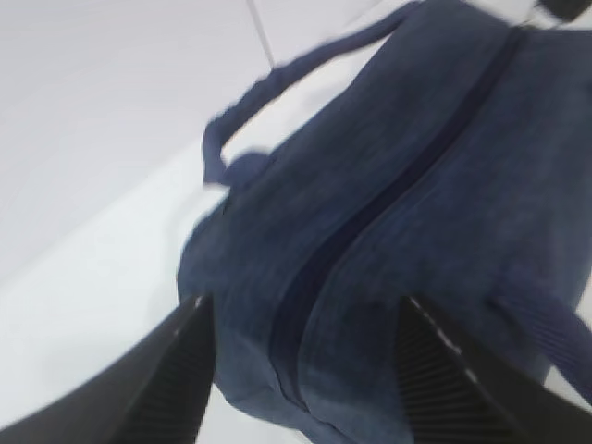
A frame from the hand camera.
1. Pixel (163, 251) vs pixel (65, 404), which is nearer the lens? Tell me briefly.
Looks like pixel (65, 404).
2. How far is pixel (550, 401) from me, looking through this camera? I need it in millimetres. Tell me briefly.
Maybe 71 mm.
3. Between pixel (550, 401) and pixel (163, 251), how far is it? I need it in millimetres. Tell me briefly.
My estimate is 381 mm.
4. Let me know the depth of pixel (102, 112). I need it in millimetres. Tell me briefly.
It's roughly 420 mm from the lens.
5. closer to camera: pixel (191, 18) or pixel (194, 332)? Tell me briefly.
Looks like pixel (194, 332).
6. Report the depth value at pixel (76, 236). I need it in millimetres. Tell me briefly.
459 mm, roughly.
